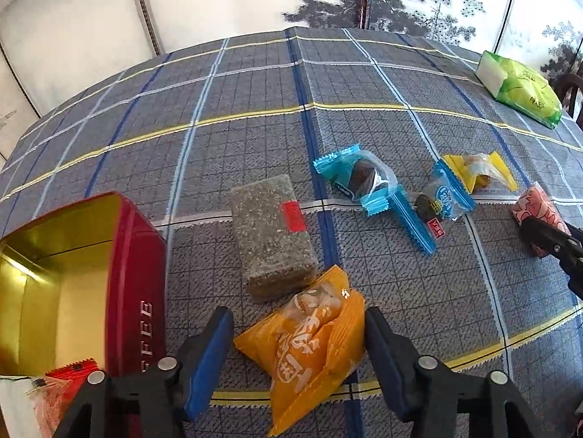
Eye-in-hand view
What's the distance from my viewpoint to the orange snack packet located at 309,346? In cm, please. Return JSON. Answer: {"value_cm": 9.3}
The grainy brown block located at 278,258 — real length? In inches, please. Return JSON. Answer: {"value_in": 2.4}
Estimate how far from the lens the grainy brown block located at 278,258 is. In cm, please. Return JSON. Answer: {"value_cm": 12.0}
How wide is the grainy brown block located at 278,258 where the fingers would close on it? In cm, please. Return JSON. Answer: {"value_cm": 3.4}
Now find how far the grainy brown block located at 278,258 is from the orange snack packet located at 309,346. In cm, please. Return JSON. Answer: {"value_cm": 4.4}
